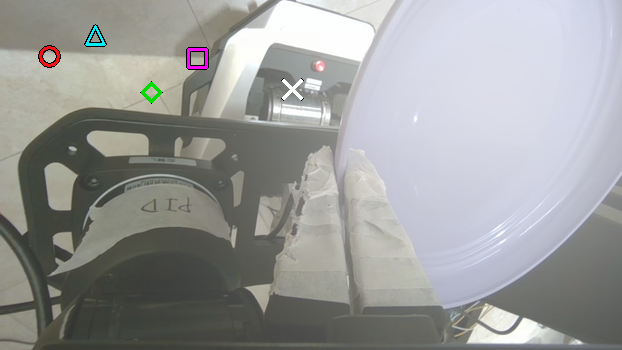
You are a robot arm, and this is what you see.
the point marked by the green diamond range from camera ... 0.850m.
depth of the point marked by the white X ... 0.784m.
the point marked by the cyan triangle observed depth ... 0.746m.
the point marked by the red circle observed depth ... 0.727m.
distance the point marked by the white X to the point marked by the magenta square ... 0.298m.
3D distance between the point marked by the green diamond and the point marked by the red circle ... 0.221m.
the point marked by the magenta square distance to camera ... 0.859m.
